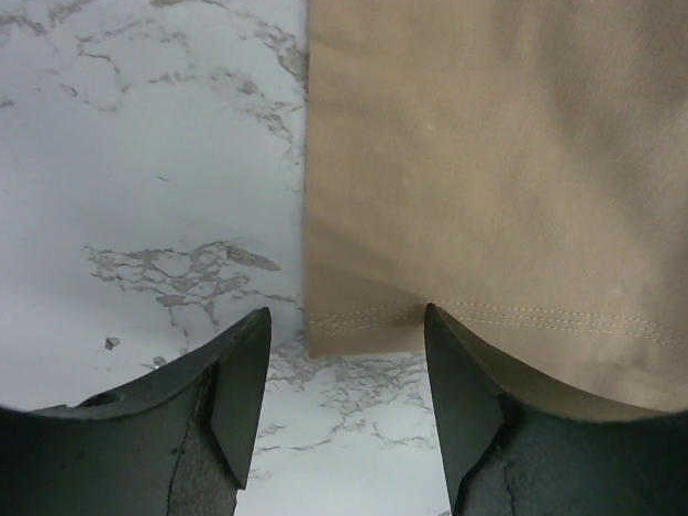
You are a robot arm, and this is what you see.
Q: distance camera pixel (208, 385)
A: 3.4 in
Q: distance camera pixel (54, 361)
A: 6.2 in
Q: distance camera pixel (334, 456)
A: 7.3 in
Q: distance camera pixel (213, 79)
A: 4.7 in
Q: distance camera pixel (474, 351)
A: 3.9 in
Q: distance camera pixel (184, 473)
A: 2.9 in
